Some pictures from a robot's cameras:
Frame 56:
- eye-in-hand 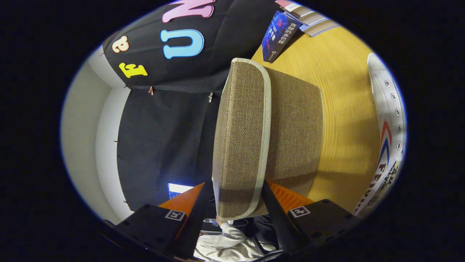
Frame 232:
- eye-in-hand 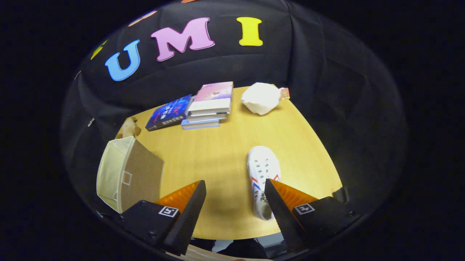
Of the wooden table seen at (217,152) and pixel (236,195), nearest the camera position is pixel (236,195).
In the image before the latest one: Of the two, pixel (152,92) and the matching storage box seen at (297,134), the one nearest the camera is the matching storage box seen at (297,134).
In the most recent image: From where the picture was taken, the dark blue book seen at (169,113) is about 49cm away.
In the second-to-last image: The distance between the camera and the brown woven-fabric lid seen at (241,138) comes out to 12cm.
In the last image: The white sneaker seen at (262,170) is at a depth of 26cm.
